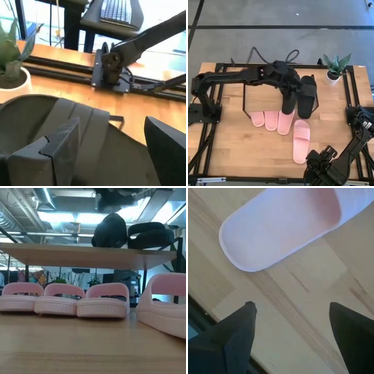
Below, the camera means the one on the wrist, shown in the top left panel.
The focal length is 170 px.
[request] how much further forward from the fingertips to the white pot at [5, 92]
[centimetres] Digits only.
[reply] 28.1
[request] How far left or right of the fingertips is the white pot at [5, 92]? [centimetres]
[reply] left 23.4
